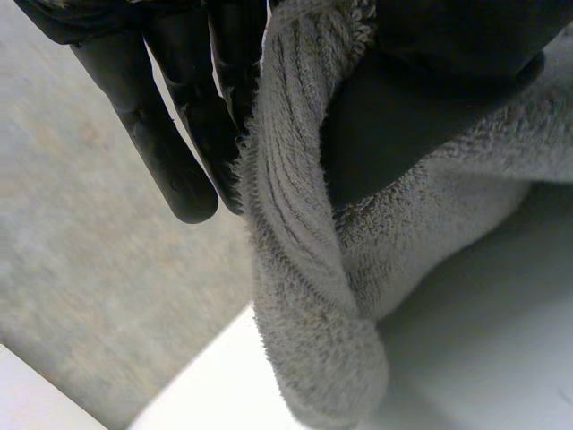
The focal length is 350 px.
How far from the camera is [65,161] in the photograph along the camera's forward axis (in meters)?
0.572

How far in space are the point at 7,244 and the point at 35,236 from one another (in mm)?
39

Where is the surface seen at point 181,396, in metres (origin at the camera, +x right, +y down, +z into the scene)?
(-0.172, 0.289, 0.565)

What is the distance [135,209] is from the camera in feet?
1.989

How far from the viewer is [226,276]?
2.150 ft

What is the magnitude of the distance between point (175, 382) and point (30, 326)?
9.94 inches

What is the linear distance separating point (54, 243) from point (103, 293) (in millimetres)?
113

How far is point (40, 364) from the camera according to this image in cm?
56.9

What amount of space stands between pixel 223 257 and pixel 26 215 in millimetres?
324

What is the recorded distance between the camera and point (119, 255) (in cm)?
60.1

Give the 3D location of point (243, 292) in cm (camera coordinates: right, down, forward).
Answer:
(-8.2, 14.1, 66.7)

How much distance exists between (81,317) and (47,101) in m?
0.358

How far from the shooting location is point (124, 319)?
60.5 cm

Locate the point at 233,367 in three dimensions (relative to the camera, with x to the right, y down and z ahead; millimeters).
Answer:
(-82, 226, 528)

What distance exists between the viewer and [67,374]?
58.1 cm

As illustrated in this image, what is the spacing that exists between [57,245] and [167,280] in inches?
7.29

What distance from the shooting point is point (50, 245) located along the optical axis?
57.0 centimetres

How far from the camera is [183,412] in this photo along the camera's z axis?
1.711 feet
